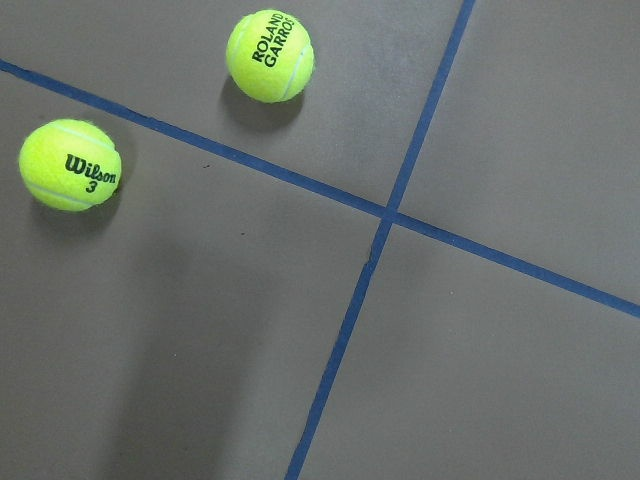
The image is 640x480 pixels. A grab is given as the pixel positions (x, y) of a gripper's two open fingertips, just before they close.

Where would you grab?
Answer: [[47, 220], [106, 117]]

